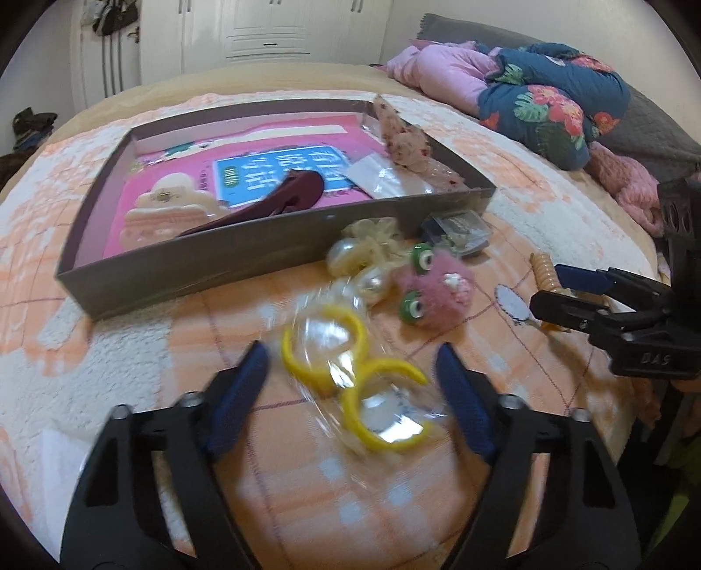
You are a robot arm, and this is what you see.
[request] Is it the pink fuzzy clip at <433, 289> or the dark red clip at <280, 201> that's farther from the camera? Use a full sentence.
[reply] Of the pink fuzzy clip at <433, 289> and the dark red clip at <280, 201>, the camera is farther from the dark red clip.
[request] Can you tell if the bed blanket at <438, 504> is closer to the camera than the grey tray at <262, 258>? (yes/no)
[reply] Yes.
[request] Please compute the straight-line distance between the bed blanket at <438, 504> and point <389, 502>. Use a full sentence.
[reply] The 3D distance between the bed blanket at <438, 504> and point <389, 502> comes to 0.020 m.
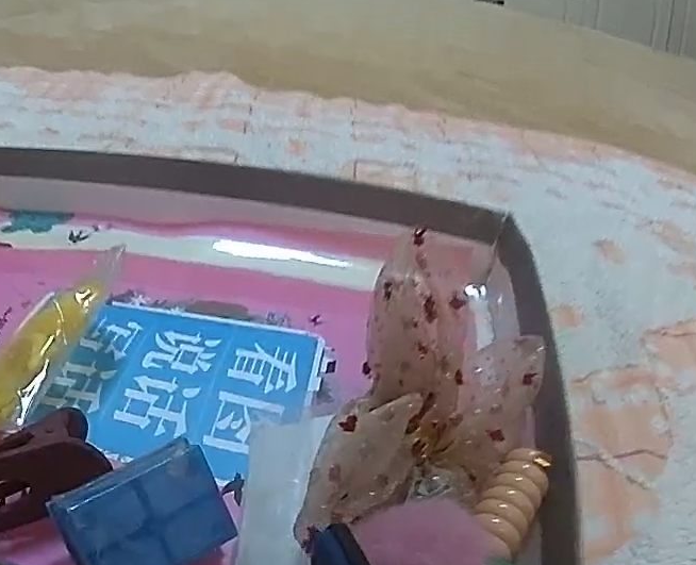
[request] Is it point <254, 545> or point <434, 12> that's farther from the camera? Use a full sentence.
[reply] Of point <254, 545> and point <434, 12>, the camera is farther from point <434, 12>.
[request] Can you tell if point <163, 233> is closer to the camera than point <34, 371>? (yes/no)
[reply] No.
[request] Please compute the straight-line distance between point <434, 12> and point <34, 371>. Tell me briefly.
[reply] The 3D distance between point <434, 12> and point <34, 371> comes to 1.199 m.
